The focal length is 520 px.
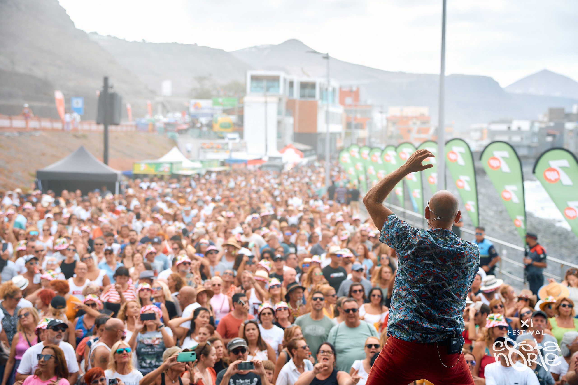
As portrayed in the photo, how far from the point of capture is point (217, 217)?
13273 mm

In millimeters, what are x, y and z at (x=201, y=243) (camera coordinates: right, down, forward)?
(-1582, 918, 9320)

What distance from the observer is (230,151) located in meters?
40.4

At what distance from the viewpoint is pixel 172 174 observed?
30266mm

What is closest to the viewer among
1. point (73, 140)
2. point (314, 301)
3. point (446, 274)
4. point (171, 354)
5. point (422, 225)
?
point (446, 274)

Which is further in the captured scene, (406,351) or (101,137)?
(101,137)

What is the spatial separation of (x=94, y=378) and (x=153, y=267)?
424 cm

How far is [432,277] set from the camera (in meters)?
2.44

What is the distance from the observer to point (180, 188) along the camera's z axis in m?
25.5

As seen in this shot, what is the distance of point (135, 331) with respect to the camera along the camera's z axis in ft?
17.5

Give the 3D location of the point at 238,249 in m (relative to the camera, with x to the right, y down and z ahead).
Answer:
(-0.87, 0.98, 8.85)

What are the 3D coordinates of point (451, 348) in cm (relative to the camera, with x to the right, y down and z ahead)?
(77, 75, 247)

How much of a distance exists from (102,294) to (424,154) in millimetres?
5641

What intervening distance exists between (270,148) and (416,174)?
45791 mm

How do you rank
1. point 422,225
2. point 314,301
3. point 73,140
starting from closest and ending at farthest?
point 314,301 < point 422,225 < point 73,140

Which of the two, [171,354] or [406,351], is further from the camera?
[171,354]

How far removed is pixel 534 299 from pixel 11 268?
25.5 feet

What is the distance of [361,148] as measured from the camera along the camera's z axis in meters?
26.2

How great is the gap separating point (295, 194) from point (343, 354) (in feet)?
51.5

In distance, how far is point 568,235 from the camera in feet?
213

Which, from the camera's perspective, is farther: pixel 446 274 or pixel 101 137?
pixel 101 137

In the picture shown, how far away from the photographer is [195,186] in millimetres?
28203

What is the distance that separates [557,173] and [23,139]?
1719 inches
